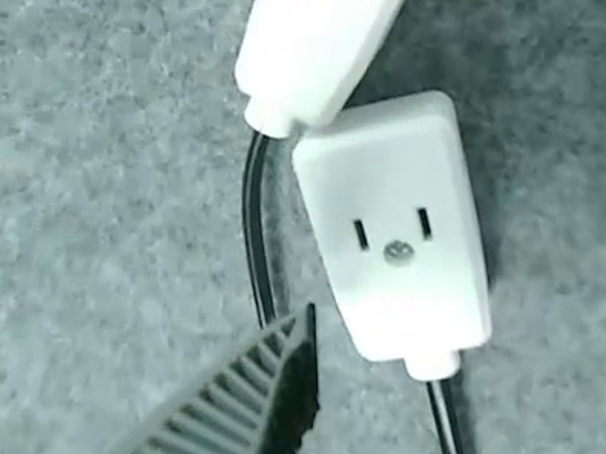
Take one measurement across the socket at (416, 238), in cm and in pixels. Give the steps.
Physical size ≈ 3.0 cm
Endpoints: (322, 260), (478, 225)
Size in the image = √((478 − 322)² + (260 − 225)²) = 160 px
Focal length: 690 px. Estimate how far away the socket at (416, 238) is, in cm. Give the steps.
Depth = focal length × physical size / size in the image = 690 × 3.0 / 160 = 12.9 cm
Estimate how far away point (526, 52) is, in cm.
13.4
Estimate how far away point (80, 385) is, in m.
0.169
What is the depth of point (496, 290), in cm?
15.0
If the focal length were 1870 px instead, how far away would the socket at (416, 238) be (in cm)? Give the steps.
Depth = focal length × physical size / size in the image = 1870 × 3.0 / 160 = 35.1 cm
